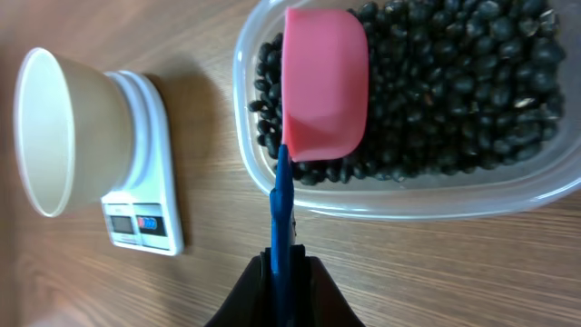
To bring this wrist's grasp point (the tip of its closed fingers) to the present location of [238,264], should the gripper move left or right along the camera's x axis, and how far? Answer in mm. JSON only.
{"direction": "left", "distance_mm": 48}

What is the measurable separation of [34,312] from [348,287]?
0.91 meters

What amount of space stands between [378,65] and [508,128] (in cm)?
6.9

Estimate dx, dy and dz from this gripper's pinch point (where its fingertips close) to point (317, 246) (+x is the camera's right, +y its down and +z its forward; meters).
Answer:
(0.024, 0.031, 0.138)

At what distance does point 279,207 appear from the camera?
0.283 ft

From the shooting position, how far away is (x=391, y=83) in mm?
159

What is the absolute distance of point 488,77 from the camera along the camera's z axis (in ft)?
0.45

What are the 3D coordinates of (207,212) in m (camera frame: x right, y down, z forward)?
(-0.084, 0.052, 0.309)

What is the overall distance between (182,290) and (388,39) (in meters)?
0.34

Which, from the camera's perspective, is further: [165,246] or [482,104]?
[165,246]

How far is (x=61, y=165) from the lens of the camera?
35.9 cm

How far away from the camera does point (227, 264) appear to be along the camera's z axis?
29.7 cm

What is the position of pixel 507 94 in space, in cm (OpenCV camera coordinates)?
(9.8, -3.1, 13.0)

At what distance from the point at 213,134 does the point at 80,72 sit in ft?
0.43

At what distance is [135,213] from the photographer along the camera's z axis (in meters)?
0.36

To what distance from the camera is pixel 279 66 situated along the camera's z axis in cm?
15.6

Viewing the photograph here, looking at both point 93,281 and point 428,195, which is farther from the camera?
point 93,281

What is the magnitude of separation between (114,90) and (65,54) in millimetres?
320

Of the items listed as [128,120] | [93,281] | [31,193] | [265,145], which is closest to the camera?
[265,145]

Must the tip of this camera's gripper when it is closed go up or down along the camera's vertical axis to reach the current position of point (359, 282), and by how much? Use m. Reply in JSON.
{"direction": "down", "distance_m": 0.053}

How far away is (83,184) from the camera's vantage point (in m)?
0.27

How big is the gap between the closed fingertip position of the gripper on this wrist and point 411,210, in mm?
62

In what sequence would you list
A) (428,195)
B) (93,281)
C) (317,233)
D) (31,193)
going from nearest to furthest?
(428,195) → (317,233) → (31,193) → (93,281)

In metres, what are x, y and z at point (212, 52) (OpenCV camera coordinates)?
(-0.073, -0.109, 0.289)

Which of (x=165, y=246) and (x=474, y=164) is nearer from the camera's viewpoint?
(x=474, y=164)

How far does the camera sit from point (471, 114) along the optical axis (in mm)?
142

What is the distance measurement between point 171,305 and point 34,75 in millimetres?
308
